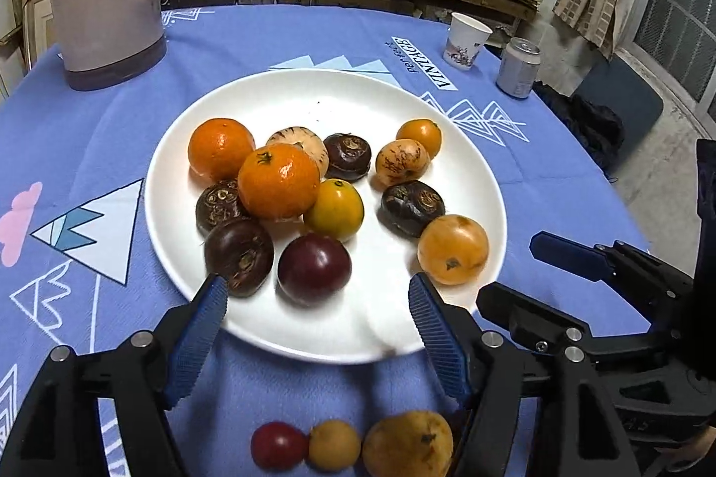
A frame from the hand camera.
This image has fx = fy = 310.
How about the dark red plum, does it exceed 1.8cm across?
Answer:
Yep.
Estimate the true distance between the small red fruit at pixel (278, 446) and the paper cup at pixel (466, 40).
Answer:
53.7cm.
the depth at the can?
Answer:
37.3cm.
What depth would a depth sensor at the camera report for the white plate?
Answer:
27.3cm.
